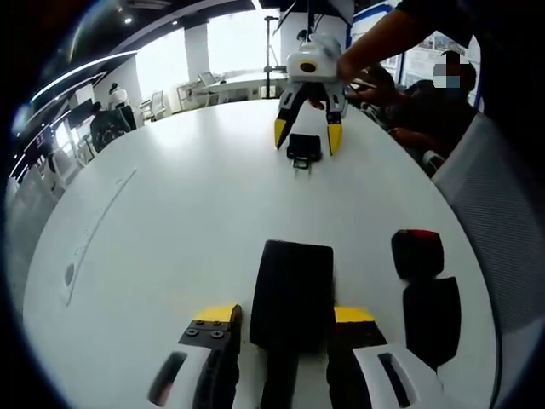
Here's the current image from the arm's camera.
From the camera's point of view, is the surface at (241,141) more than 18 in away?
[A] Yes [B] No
B
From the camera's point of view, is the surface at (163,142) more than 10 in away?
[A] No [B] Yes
B
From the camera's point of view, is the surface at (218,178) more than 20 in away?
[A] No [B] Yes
A
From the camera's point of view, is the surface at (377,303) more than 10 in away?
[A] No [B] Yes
A
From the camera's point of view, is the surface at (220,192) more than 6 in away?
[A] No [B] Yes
B
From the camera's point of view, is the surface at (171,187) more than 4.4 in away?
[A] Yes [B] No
A
